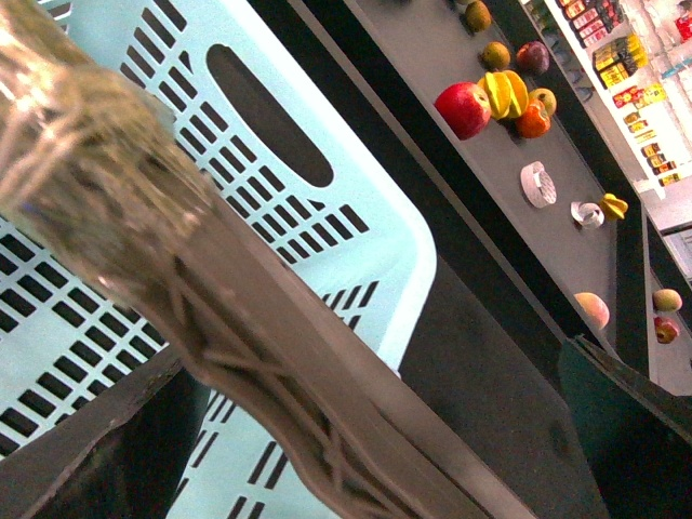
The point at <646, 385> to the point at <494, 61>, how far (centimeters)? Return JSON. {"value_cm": 106.7}
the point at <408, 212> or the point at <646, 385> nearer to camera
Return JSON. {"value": "point at <646, 385>"}
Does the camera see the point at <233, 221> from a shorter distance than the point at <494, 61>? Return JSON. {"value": true}
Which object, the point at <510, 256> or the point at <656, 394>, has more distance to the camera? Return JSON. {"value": "point at <510, 256>"}
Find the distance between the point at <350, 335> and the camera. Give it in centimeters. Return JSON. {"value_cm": 7.2}
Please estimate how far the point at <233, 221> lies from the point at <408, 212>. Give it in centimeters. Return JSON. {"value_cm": 23.9}
